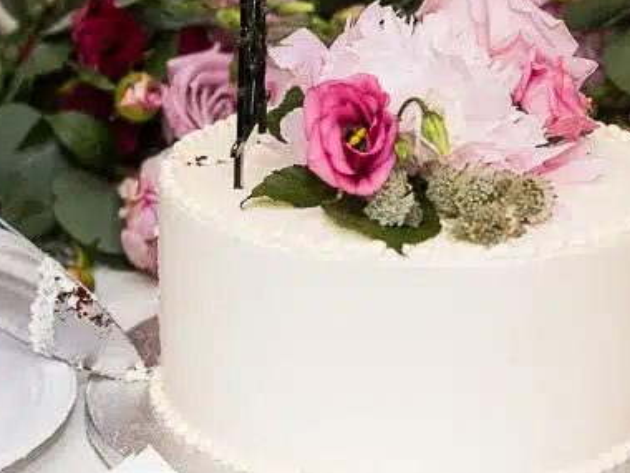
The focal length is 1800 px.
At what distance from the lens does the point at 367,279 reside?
0.98m

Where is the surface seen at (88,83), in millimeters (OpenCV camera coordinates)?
(-176, -119, 1397)

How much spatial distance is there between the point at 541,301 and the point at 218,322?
7.4 inches

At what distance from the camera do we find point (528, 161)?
1.04m

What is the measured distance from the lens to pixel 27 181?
139 cm

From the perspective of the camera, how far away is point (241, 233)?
102 cm

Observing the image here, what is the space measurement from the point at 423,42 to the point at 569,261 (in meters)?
0.15

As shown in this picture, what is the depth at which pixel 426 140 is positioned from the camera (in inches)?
39.8

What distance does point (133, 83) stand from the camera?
136 centimetres

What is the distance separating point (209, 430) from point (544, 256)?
233 millimetres

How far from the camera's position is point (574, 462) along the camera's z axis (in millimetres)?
1065

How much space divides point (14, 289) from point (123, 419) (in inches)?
5.5

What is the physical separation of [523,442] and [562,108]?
0.20 m

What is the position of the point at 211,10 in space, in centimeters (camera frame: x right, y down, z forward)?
(-8, -17, 139)

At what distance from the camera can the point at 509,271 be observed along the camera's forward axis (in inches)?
38.8

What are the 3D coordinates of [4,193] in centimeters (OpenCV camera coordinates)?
(-24, -3, 139)

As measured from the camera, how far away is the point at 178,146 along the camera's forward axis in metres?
1.17

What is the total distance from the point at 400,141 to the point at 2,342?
0.36 meters
